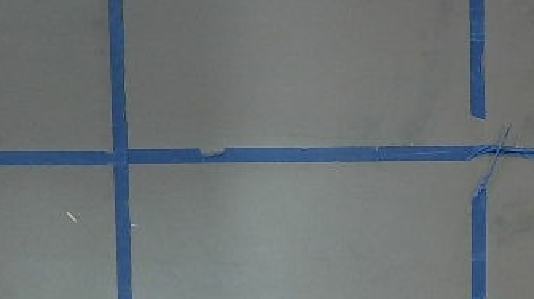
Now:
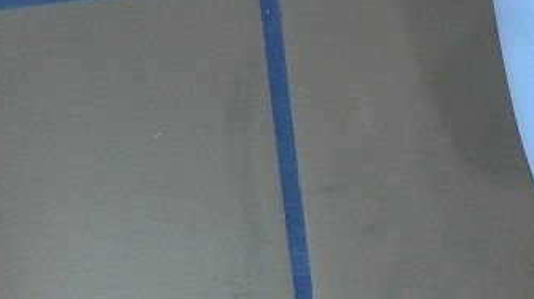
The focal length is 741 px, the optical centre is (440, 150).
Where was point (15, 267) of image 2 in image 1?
[256, 11]
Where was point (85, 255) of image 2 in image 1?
[312, 7]
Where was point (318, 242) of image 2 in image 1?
[492, 16]
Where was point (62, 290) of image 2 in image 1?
[291, 32]
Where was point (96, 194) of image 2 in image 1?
out of view
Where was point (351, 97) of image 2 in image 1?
out of view
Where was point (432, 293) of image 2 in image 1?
out of view
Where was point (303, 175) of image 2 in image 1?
out of view
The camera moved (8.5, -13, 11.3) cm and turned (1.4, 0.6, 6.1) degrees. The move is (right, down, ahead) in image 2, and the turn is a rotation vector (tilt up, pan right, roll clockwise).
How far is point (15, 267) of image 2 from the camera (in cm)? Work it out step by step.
Same point in image 1: (256, 11)
Lens distortion: small
Without the rotation = (256, 11) rotated by (-1.4, -0.6, -6.1) degrees = (236, 50)
Disparity in x = 236 - 15 = 221 px
Pixels from centre = 236 - 440 = -204 px
Depth = (focal length * move right - pixels from centre * move ahead) / disparity = (741 * 8.5 - (-204) * 11.3) / 221 = (6298.5 - (-2305.2)) / 221 = 8603.7 / 221 = 38.9 cm
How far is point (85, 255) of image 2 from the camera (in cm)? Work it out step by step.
Same point in image 1: (312, 7)
Lens distortion: small
Without the rotation = (312, 7) rotated by (-1.4, -0.6, -6.1) degrees = (291, 40)
Disparity in y = 40 - 255 = -215 px
Pixels from centre = 40 - 150 = -110 px
Depth = (focal length * move down - pixels from centre * move ahead) / disparity = (741 * (-13) - (-110) * 11.3) / (-215) = (-9633 - (-1243)) / (-215) = -8390 / (-215) = 39.0 cm
